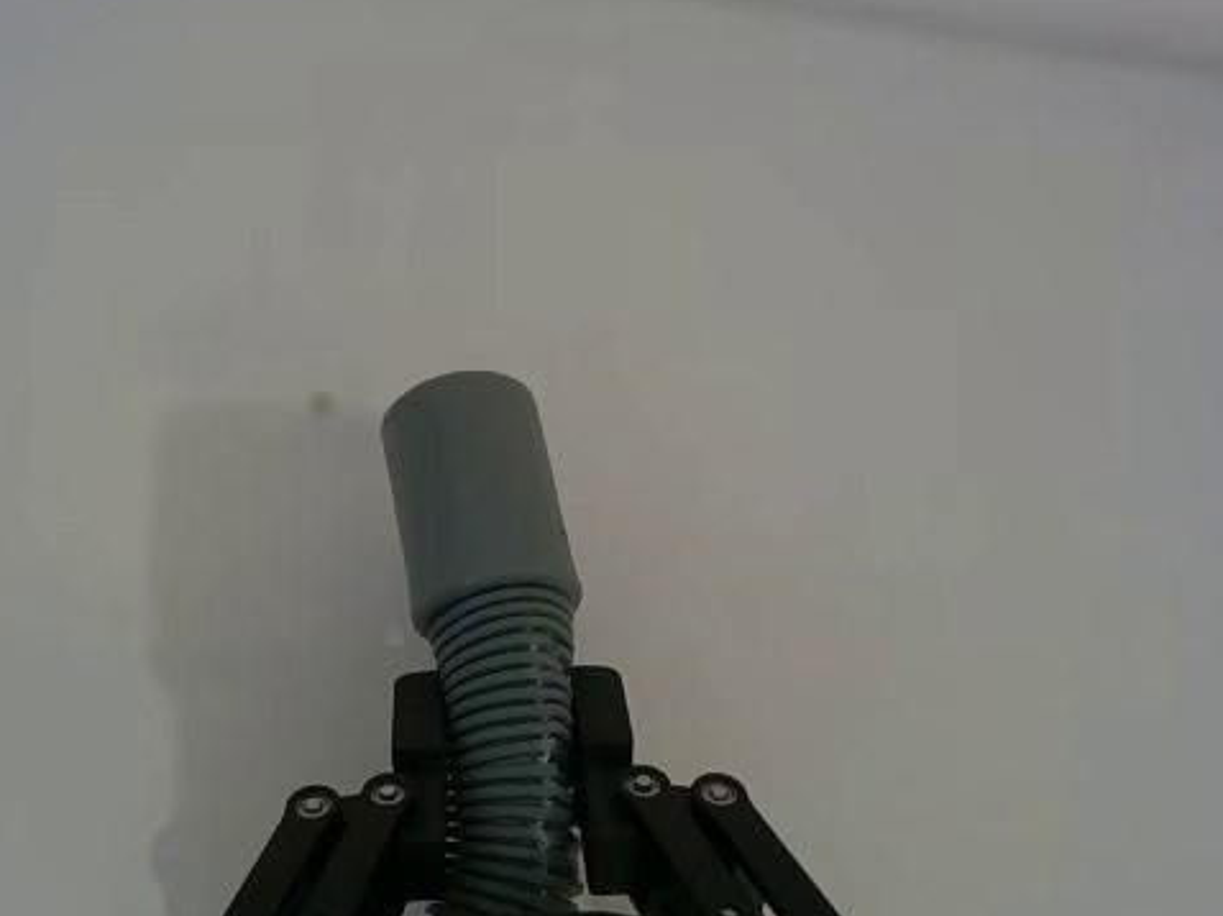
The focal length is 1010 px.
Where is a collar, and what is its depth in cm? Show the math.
Position in the image: (482, 492)
Edges: (396, 514), (555, 486)
Span in pixels = sqrt((555 - 396)^2 + (514 - 486)^2) = 161 px
Actual span ≈ 2.8 cm
Distance = focal length * actual span / span in pixels = 1010 * 2.8 / 161 = 17.6 cm
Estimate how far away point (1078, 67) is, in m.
0.219
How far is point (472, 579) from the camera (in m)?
0.164
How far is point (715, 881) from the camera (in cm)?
13.8
